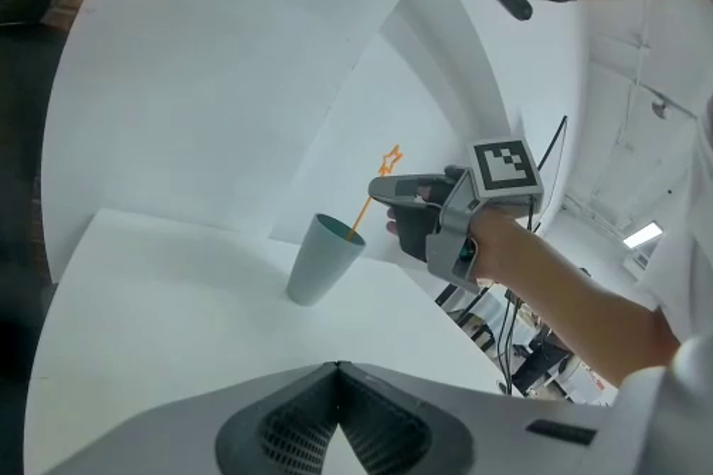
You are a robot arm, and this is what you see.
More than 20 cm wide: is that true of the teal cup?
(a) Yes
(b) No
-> (b) No
